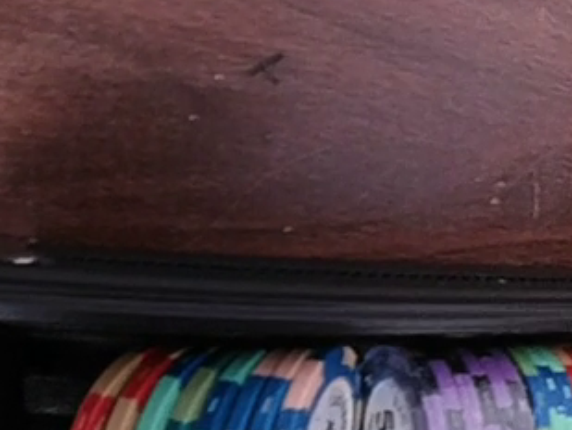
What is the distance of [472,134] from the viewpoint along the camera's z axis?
131mm

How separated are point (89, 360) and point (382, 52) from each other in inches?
3.18

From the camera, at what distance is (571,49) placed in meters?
0.133

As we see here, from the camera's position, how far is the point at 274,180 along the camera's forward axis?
0.121 m

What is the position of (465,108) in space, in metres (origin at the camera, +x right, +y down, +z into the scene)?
(0.038, -0.022, 0.129)

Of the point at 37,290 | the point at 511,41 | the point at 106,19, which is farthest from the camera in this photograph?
the point at 511,41

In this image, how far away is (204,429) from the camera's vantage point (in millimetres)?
92

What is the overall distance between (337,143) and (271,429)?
0.057 metres

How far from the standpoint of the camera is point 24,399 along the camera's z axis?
0.339 feet

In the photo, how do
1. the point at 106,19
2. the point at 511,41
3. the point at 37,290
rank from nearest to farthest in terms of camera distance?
the point at 37,290
the point at 106,19
the point at 511,41

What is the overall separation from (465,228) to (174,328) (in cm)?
7.4

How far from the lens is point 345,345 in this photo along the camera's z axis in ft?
0.364

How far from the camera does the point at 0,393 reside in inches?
3.59

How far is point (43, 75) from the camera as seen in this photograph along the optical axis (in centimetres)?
10.6

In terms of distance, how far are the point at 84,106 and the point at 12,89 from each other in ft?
0.045

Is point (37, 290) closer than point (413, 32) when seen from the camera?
Yes

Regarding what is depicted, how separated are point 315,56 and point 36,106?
53 mm

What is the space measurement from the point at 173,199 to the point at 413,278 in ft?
0.159

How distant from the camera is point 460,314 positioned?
3.94 inches

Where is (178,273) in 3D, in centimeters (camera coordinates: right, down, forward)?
(-1.7, 0.9, 10.1)

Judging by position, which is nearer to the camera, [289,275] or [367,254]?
[289,275]

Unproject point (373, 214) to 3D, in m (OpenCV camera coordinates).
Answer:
(0.018, 0.000, 0.129)

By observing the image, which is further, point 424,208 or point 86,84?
point 424,208
